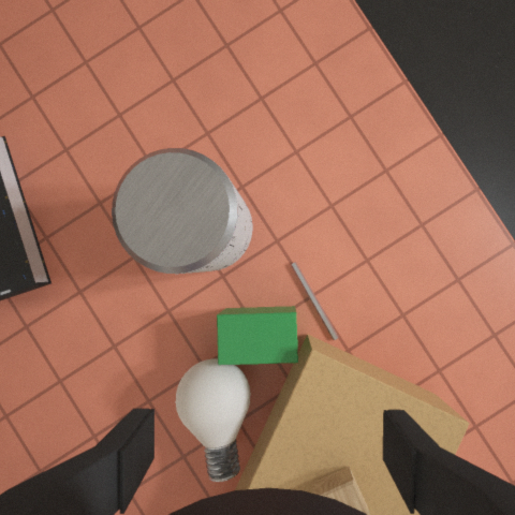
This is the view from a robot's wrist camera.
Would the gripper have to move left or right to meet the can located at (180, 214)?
Confirmed: left.
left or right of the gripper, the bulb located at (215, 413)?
The answer is left.
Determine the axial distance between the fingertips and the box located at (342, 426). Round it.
Close to 13 centimetres.
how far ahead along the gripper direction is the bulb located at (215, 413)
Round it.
Around 13 centimetres to go.
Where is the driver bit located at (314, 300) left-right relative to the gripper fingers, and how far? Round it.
Best guess: 4 centimetres right.
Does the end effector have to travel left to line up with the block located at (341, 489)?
No
